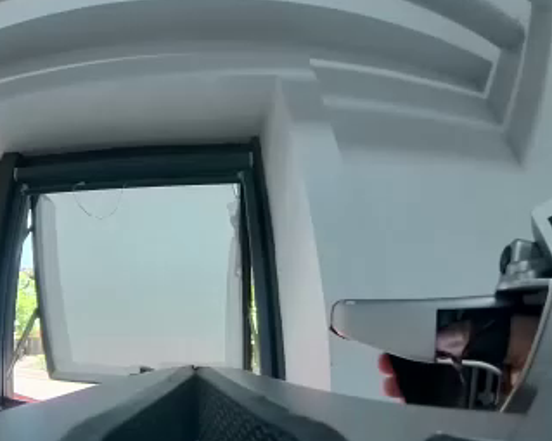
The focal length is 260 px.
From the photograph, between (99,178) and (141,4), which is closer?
(141,4)

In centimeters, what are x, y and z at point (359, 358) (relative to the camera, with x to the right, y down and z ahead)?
(16.1, 24.8, 45.6)

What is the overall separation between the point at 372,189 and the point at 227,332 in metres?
0.698

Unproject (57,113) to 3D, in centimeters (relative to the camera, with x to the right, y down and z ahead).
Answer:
(-61.0, -32.9, 55.3)

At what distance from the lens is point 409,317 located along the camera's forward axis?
0.449ft

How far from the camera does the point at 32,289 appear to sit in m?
0.659

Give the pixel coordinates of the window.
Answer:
[139, 281]

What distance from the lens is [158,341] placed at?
0.841 m

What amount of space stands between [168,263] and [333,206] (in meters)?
0.610

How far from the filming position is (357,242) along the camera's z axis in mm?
550

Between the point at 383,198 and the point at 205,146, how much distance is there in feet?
1.901

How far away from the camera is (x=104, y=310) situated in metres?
0.783

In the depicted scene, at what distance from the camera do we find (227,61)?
62.3 cm

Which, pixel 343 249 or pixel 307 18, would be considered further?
pixel 307 18

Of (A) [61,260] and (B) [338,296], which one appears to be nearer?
(B) [338,296]

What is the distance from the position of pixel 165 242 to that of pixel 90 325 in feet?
1.446

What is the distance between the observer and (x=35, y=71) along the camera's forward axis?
46.7 cm

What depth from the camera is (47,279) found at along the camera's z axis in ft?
2.340
